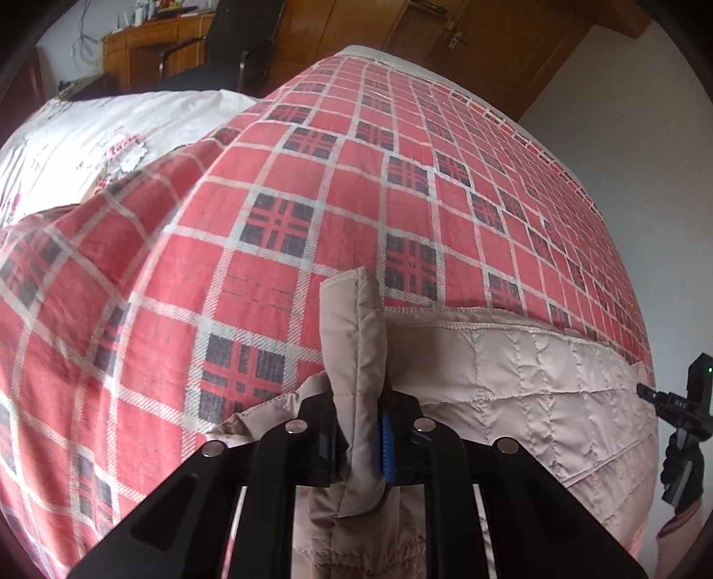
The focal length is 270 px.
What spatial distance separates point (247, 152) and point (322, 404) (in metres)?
0.201

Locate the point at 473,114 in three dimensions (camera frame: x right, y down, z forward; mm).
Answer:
(258, -413, 457)

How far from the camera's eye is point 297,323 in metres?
0.142

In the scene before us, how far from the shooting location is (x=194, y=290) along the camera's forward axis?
130mm

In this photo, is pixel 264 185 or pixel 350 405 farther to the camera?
pixel 264 185

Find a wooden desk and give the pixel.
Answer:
(151, 45)

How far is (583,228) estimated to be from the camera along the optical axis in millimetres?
422

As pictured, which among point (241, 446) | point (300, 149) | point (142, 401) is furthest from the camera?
point (300, 149)

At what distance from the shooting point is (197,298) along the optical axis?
12.9cm

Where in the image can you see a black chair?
[219,58]

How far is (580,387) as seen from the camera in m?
0.176

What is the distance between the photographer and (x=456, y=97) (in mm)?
471

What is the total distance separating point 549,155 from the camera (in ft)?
1.723

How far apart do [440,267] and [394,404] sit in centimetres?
13.0

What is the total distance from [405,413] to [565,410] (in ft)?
0.575

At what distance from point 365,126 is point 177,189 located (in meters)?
0.203

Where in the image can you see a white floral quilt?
(98, 133)

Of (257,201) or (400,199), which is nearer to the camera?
(257,201)

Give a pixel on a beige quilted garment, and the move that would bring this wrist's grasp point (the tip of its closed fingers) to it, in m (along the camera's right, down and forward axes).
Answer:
(534, 392), offset (0.126, 0.029, 0.026)

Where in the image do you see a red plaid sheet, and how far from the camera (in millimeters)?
[311, 187], 188 millimeters

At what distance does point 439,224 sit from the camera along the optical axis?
0.215 metres

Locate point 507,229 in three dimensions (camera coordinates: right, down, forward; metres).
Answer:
(0.164, -0.079, 0.258)
